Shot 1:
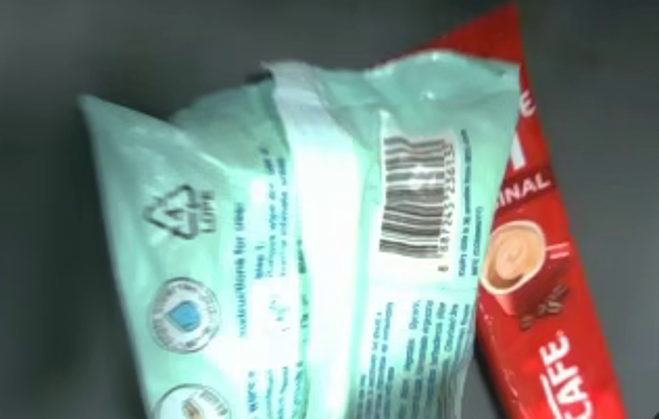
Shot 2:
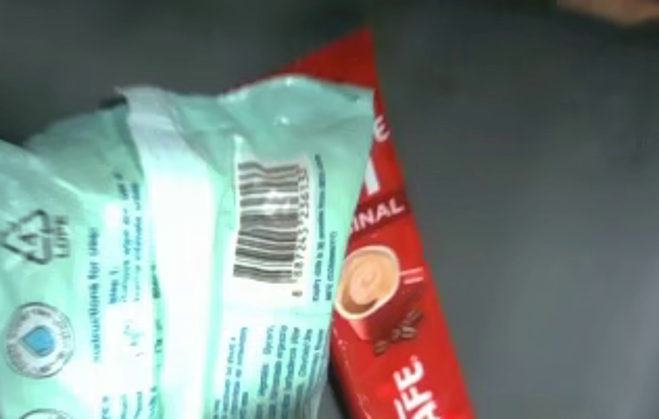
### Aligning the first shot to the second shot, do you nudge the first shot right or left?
left

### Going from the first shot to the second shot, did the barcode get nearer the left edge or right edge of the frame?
left edge

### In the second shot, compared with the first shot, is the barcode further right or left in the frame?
left

